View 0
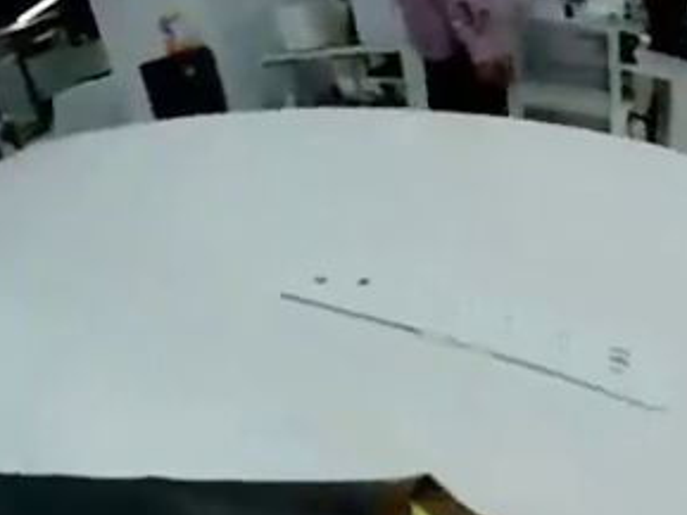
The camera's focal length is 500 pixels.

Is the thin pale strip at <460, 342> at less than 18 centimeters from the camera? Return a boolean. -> false
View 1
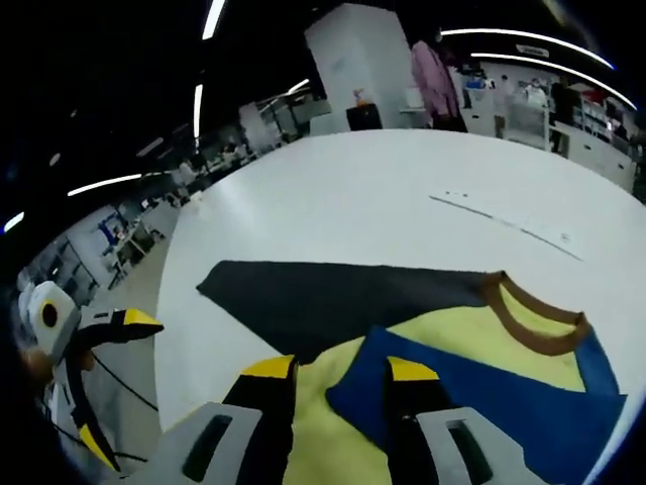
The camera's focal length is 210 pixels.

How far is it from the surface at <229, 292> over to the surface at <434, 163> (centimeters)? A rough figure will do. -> 55
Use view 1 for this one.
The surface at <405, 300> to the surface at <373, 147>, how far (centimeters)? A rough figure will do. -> 70
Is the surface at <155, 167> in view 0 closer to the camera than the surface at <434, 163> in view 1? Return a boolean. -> false
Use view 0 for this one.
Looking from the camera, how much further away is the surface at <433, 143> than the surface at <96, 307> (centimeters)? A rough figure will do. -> 29
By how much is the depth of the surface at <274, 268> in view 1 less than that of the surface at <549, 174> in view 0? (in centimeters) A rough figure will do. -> 26
